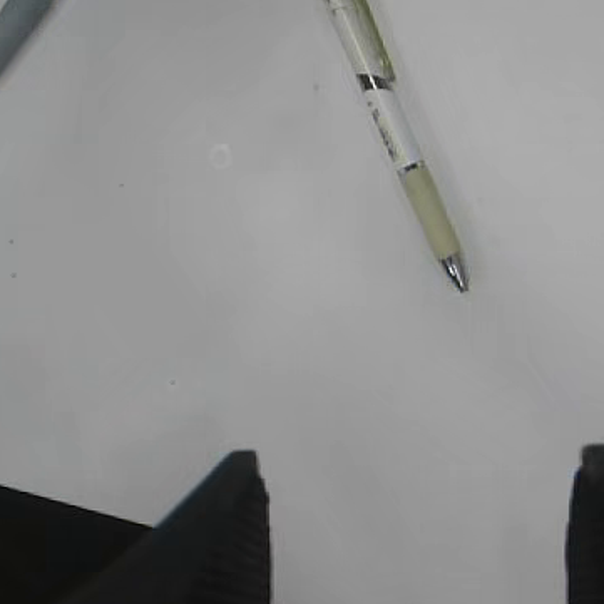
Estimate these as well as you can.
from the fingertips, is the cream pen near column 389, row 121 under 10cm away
no
